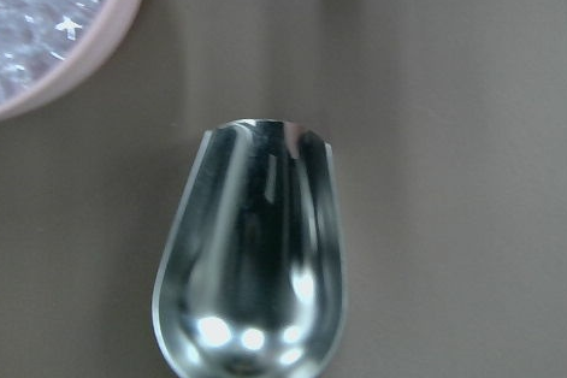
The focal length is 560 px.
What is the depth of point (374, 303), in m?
0.320
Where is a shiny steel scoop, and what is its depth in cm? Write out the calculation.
Position in the image: (250, 289)
Edge pixels: (160, 263), (342, 263)
Span in the image = 342 - 160 = 182 px
Real span ≈ 9.6 cm
Distance from the camera = focal length · real span / span in the image = 560 · 9.6 / 182 = 29.5 cm
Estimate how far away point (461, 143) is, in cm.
32.9
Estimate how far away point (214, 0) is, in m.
0.339
